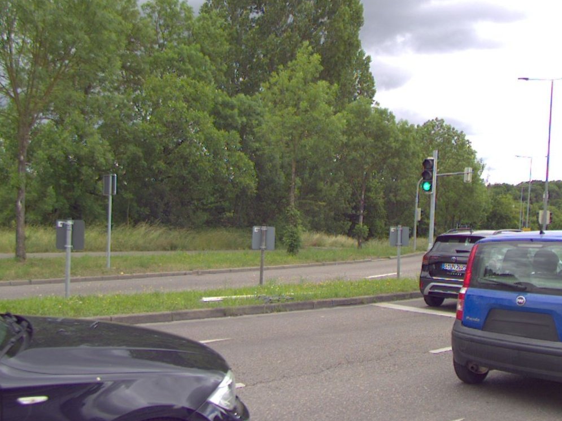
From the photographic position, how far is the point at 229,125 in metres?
34.7

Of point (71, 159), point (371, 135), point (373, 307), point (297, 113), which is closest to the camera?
point (373, 307)

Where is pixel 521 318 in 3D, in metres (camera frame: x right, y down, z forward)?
(2.03, 0.87, 4.72)

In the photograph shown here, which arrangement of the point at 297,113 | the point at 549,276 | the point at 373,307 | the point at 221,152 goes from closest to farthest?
the point at 549,276
the point at 373,307
the point at 297,113
the point at 221,152

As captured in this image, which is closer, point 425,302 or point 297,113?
point 425,302

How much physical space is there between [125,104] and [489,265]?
1063 inches

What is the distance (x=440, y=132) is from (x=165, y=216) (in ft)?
96.3

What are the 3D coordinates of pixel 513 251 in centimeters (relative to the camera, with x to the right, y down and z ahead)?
(237, 41, 574)

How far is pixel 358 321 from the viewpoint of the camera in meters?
8.99

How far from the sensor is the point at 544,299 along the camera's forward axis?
183 inches

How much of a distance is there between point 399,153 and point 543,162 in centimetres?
1052

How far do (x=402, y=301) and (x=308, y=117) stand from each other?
45.9 feet

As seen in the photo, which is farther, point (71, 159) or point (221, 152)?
point (221, 152)

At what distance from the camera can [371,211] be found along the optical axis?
257 feet

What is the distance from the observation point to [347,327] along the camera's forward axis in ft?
27.7

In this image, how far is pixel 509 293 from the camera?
4.93 meters

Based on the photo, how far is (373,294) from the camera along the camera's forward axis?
1201 centimetres

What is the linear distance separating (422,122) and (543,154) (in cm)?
1614

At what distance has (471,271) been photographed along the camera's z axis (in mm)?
5271

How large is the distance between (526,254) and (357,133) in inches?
1103

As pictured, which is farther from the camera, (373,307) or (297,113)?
(297,113)

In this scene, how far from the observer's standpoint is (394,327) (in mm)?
8554

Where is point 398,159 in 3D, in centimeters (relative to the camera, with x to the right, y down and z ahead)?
(730, -305, 3493)
